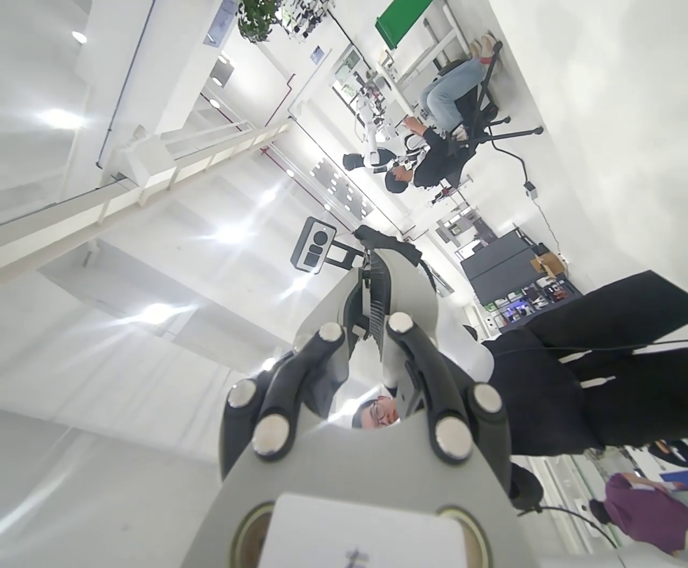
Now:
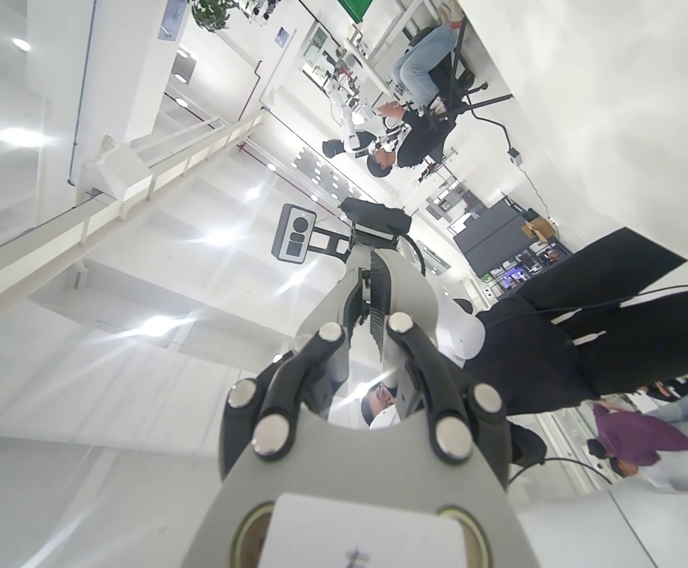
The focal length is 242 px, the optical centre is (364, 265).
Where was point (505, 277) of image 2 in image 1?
[509, 309]
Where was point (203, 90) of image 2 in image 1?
[237, 95]
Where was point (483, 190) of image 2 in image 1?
[495, 219]
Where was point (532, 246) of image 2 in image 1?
[539, 281]
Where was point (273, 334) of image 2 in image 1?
[269, 336]
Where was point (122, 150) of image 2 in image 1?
[152, 141]
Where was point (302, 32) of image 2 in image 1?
[337, 52]
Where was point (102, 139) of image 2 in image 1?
[135, 128]
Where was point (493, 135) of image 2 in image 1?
[510, 167]
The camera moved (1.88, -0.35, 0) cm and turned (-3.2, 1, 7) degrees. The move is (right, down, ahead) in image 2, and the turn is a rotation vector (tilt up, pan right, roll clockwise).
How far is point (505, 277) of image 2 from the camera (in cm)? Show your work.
Same point in image 1: (509, 309)
Lens distortion: small
Without the rotation = (509, 309) rotated by (3.2, -1, -7) degrees = (506, 277)
Shift in x = 506 − 505 = 1 px, too small to triangulate
Estimated depth ≈ 442.0 cm
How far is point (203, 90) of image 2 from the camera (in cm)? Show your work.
Same point in image 1: (237, 95)
Lens distortion: small
Without the rotation = (237, 95) rotated by (3.2, -1, -7) degrees = (205, 90)
Shift in x = 205 − 203 = 2 px, too small to triangulate
Estimated depth ≈ 579.5 cm
